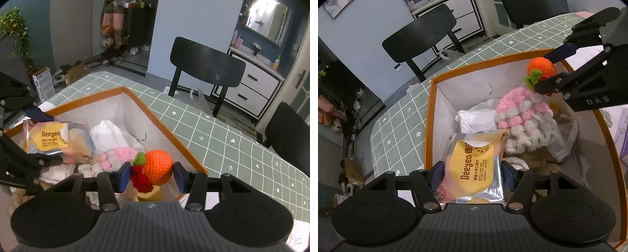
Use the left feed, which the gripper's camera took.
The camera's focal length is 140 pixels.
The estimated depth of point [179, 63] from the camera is 0.7 metres.
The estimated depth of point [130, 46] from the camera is 2.5 metres.
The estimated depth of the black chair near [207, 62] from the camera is 0.6 metres.
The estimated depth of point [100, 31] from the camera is 2.0 metres.
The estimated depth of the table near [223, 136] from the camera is 0.4 metres.
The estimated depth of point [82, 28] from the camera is 1.6 metres.
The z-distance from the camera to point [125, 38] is 2.2 metres.
